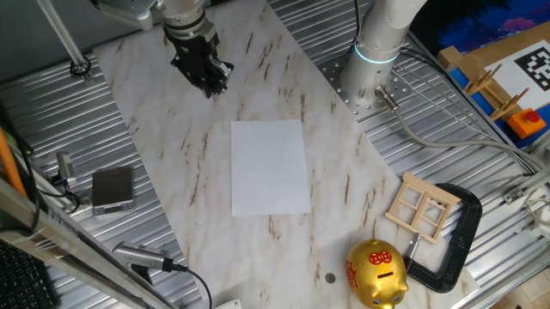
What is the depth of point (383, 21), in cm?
95.7
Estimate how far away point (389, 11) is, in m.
0.914
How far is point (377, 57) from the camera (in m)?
1.062
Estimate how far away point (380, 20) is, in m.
0.960
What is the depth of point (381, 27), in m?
0.973
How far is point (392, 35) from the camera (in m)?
0.989
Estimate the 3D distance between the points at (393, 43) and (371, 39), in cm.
5.6
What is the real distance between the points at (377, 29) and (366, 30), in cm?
3.8
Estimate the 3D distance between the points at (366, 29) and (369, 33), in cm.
1.4
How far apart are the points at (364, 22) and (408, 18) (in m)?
0.112
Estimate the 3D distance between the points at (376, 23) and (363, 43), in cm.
8.1
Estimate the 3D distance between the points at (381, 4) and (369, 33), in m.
0.098
